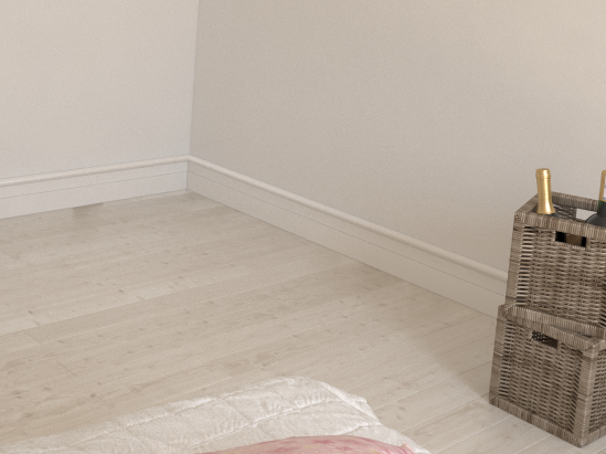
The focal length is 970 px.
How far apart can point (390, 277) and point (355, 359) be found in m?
0.69

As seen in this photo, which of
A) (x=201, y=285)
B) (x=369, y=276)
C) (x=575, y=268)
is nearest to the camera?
(x=575, y=268)

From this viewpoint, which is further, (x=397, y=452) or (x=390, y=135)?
(x=390, y=135)

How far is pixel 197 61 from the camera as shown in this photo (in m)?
4.20

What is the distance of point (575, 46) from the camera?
288cm

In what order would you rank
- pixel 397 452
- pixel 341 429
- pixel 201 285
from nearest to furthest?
1. pixel 397 452
2. pixel 341 429
3. pixel 201 285

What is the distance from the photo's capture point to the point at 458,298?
11.0 ft

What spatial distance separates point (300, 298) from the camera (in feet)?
10.7

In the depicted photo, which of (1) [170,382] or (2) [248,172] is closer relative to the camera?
(1) [170,382]

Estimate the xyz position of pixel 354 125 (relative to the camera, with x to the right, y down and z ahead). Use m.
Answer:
(0.19, -0.37, 3.58)

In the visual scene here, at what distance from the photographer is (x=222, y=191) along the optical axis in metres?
4.18

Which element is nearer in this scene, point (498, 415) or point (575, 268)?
point (575, 268)

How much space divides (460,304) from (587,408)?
889 mm

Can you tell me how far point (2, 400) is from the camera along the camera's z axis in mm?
2479

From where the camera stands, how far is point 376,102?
11.4 feet

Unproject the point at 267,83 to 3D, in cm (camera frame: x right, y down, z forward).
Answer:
(-14, -57, 389)

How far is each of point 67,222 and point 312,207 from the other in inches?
37.4

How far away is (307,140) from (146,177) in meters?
0.82

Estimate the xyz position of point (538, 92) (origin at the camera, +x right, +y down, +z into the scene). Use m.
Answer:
(0.72, -0.41, 3.00)

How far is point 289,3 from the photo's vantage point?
12.2 feet

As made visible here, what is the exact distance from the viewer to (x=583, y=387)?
248 cm

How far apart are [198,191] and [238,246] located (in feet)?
2.25

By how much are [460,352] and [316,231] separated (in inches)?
38.5
